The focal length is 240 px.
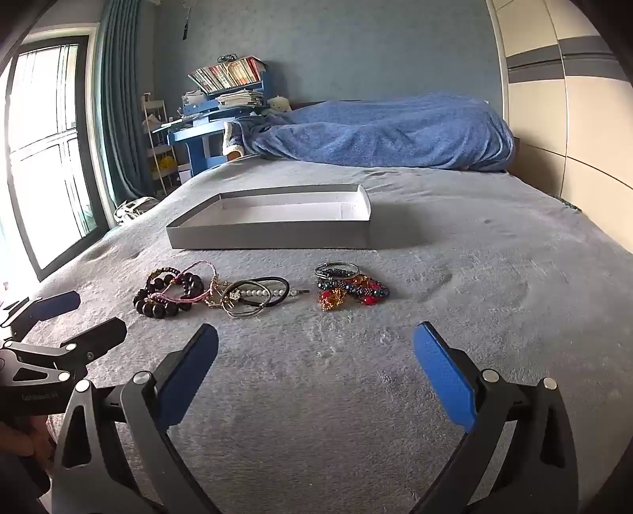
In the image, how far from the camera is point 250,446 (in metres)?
0.099

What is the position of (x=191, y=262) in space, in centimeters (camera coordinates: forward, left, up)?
(29.9, 16.4, -0.4)

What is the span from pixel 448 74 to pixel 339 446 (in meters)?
2.125

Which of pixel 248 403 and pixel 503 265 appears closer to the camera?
pixel 248 403

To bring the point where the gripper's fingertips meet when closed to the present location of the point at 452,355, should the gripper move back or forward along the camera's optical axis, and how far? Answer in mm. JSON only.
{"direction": "back", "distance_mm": 53}

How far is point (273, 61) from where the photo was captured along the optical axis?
1.427m

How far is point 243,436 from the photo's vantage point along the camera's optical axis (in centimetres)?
10.4

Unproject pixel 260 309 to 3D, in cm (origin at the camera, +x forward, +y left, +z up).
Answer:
(20.8, 4.7, -4.4)

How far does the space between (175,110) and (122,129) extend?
0.573m

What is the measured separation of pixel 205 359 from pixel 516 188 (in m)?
0.929

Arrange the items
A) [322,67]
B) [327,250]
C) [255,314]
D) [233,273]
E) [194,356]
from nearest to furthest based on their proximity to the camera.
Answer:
[194,356], [255,314], [233,273], [327,250], [322,67]

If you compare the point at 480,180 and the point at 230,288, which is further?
the point at 480,180

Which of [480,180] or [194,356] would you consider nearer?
[194,356]

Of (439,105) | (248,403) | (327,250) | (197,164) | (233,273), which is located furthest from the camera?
(197,164)

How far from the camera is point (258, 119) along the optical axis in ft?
3.914

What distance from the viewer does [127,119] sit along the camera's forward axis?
133.1 centimetres

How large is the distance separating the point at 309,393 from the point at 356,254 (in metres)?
0.186

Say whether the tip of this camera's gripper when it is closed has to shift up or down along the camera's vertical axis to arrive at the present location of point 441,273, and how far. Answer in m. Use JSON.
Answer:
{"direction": "up", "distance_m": 0.022}

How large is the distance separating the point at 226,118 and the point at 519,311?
1.711 metres

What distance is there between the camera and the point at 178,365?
0.073m

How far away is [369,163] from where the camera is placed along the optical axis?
0.965 metres

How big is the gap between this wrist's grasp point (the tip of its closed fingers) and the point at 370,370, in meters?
0.054

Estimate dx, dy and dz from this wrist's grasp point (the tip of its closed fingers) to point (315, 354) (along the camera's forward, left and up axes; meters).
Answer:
(0.034, 0.000, -0.030)

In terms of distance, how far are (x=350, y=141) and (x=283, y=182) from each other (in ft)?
1.643

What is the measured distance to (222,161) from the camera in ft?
6.064

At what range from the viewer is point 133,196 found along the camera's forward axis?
1556mm

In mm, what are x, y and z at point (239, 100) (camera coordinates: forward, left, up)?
(1173, 442, 942)
